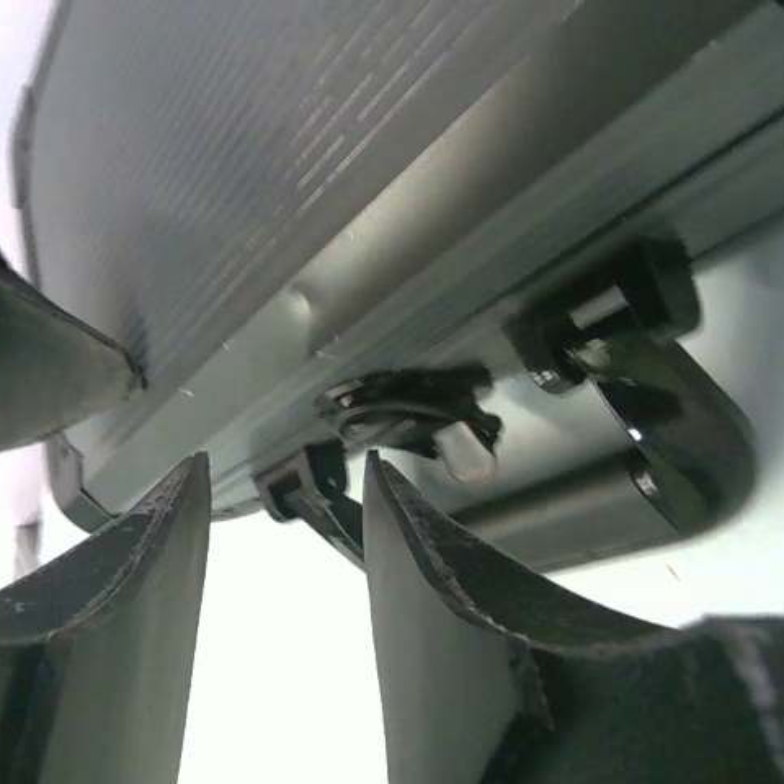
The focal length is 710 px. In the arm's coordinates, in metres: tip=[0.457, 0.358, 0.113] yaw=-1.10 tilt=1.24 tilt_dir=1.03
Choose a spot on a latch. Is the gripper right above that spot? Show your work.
Latch: pixel (312, 487)
Where the gripper would land: (525, 460)
Error right in the image ~ -0.060 m
Error up in the image ~ -0.010 m
Image right, in the arm's axes = (cos(yaw), sin(yaw)) = (cos(-1.10), sin(-1.10)) = (0.454, -0.891)
Image up, in the arm's axes = (-sin(yaw), cos(yaw)) = (0.891, 0.454)
Move = error right * image right + error up * image up = -0.060 * (0.454, -0.891) + (-0.010) * (0.891, 0.454) = (-0.036, 0.049) m
Goal = tip + move = (0.457, 0.358) + (-0.036, 0.049) = (0.421, 0.407) m
Length of the move = sqrt((-0.036)**2 + 0.049**2) = 0.061 m
Lined up (within 0.02 m)? 0.061 >= 0.02, so no
